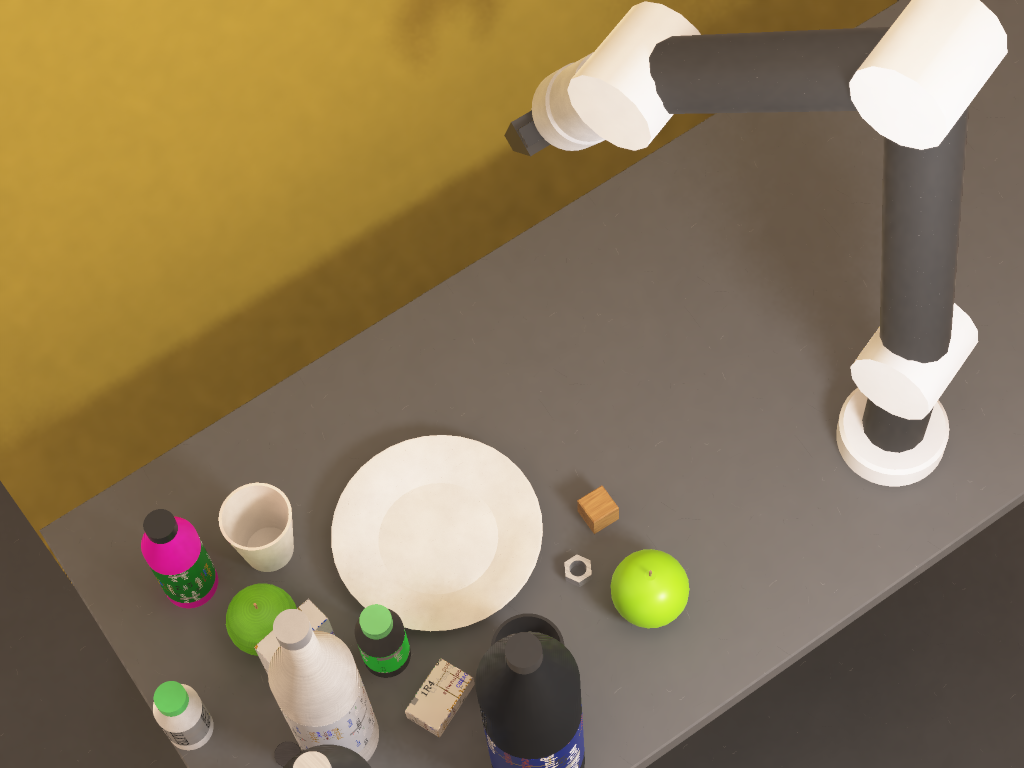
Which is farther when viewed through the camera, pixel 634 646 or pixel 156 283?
pixel 156 283

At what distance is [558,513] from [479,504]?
80mm

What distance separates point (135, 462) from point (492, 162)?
0.553 m

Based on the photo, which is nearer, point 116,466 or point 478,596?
point 478,596

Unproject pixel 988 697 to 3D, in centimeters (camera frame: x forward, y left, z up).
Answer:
(256.2, -63.8, -41.9)

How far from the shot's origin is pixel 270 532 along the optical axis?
1.925m

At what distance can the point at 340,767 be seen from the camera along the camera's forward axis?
5.024 ft

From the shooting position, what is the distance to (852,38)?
1.448 meters

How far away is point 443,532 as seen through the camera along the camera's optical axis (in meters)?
1.915

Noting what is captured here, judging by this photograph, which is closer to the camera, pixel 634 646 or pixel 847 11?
pixel 634 646

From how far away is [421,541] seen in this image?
1.912m

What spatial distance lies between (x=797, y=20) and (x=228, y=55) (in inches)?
35.20

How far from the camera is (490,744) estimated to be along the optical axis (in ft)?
5.515

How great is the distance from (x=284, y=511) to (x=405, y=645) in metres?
0.183

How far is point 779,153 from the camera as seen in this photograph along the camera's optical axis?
6.911 feet

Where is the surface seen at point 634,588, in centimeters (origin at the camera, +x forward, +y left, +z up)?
(181.2, -11.6, -19.3)

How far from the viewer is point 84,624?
267.6cm

